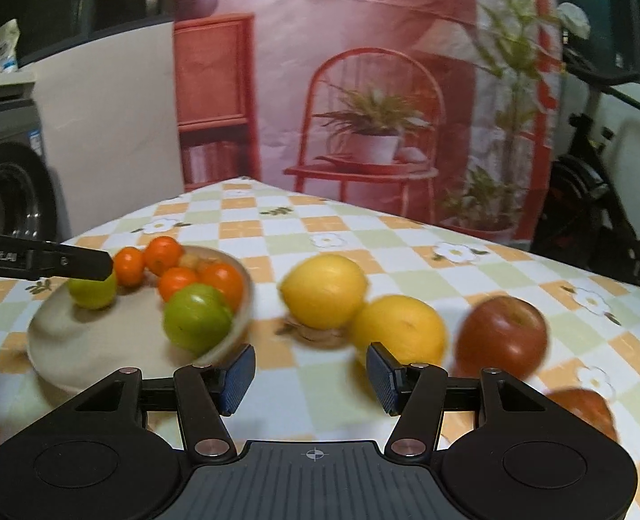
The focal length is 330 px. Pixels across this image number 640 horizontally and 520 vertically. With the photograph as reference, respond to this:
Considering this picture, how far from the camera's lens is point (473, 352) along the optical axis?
0.175 metres

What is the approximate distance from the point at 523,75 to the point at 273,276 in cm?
106.9

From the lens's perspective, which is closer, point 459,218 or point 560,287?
point 560,287

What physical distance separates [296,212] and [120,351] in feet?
1.043

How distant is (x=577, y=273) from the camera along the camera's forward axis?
1.104 ft

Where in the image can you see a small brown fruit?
(584, 409)

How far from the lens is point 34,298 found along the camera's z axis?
260 millimetres

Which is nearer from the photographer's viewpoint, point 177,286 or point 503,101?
point 177,286

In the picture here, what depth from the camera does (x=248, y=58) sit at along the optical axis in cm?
70.1

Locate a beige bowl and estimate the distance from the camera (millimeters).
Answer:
[98,353], 201 millimeters

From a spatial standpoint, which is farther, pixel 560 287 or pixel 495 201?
pixel 495 201

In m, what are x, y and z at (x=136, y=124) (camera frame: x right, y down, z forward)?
(-0.630, -0.477, 0.965)

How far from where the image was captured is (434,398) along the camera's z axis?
2.96 inches

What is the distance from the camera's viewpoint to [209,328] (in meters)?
0.195

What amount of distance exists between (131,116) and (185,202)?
2.383 ft

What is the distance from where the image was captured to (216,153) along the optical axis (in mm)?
798

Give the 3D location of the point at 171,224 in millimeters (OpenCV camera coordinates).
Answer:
(-206, -51, 430)

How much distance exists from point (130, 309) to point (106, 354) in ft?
0.187

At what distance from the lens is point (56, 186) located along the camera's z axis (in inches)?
38.46
